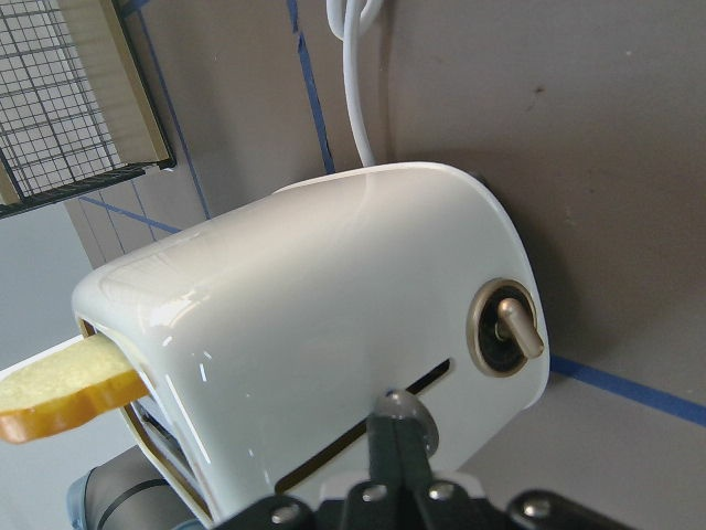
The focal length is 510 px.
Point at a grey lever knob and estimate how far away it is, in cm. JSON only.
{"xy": [515, 325], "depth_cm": 19.3}
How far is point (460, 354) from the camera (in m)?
0.193
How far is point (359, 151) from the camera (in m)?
0.275
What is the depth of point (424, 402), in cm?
18.4
